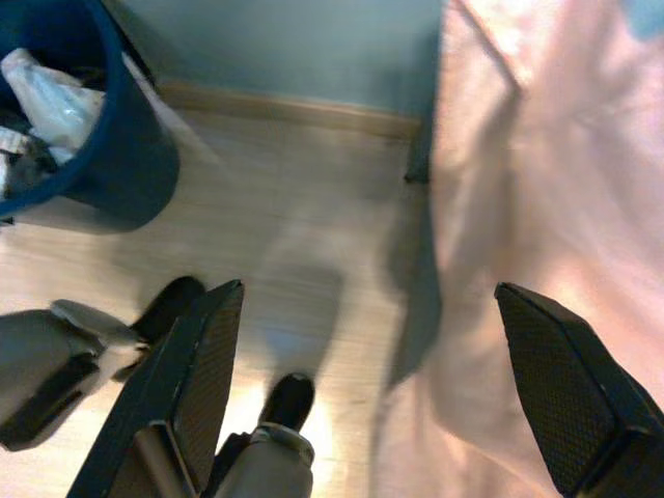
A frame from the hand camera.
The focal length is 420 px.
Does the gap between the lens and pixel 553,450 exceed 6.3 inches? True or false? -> false
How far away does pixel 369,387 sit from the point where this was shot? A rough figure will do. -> 26 inches
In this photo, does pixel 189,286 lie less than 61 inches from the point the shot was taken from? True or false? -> true
